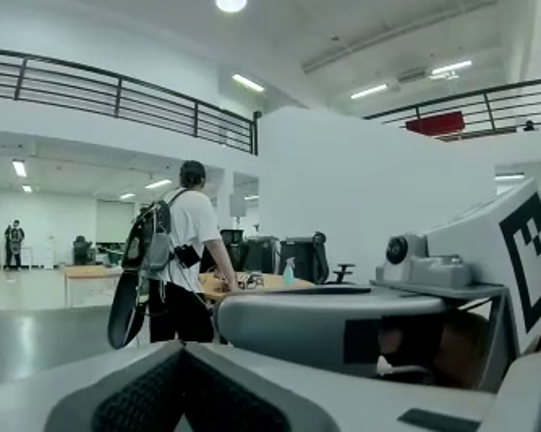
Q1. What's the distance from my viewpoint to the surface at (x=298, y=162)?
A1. Looks like 4.71 metres.

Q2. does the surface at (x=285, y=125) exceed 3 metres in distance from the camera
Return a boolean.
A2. true

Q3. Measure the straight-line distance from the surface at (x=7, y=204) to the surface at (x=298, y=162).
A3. Roughly 7.80 metres in a straight line.

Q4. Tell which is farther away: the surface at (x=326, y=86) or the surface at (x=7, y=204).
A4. the surface at (x=326, y=86)

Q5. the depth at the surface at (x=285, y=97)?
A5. I'd say 7.04 metres.

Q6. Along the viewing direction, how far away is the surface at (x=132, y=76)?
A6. The camera is 3.40 metres from the surface at (x=132, y=76).

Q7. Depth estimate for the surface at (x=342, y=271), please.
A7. I'd estimate 3.65 metres.

